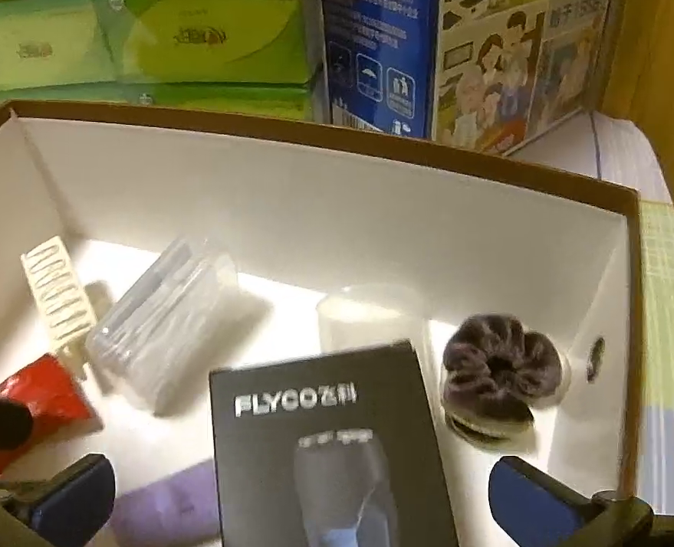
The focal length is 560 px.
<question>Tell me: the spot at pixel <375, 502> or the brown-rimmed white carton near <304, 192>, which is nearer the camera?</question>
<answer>The spot at pixel <375, 502></answer>
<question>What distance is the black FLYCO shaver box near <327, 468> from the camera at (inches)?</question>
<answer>Roughly 7.3 in</answer>
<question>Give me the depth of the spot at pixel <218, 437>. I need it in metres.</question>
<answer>Roughly 0.194 m</answer>
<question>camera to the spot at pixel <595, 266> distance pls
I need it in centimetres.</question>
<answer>Roughly 23.7 cm</answer>
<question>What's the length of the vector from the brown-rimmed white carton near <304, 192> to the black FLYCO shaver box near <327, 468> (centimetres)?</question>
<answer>Roughly 13.7 cm</answer>
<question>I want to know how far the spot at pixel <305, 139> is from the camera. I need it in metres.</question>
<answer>Roughly 0.250 m</answer>
